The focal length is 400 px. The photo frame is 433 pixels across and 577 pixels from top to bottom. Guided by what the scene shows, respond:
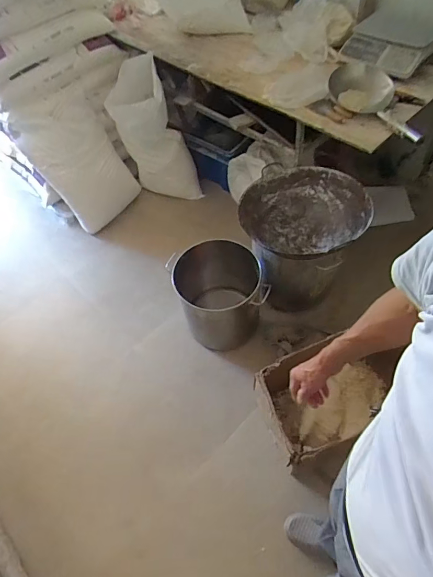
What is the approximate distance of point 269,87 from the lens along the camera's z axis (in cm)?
168.9

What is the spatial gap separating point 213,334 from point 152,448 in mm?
578

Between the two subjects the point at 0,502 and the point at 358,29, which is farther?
the point at 358,29

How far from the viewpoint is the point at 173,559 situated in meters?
1.514

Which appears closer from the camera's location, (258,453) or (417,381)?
(417,381)

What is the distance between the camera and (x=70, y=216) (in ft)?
8.781

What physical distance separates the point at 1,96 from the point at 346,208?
6.192 ft

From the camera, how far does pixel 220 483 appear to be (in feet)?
5.478

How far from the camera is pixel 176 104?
2.455 meters

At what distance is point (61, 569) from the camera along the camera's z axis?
1.471m

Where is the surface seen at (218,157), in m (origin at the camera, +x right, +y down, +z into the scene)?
(0.015, -0.824, 2.505)

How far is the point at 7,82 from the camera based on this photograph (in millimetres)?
2111

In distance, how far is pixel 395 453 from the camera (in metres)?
0.356

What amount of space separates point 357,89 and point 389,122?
20.4 centimetres

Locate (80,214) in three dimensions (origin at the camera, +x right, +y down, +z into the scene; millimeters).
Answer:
(-844, -458, 2465)

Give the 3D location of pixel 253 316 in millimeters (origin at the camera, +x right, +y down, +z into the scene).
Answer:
(161, 124, 1735)

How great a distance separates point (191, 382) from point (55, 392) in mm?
665

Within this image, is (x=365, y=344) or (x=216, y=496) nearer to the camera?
(x=365, y=344)

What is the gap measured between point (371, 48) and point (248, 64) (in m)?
0.569

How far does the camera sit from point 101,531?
1566mm

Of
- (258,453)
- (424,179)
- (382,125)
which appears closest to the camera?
(382,125)

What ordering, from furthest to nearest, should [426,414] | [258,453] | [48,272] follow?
[48,272]
[258,453]
[426,414]

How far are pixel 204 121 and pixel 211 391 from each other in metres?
1.867
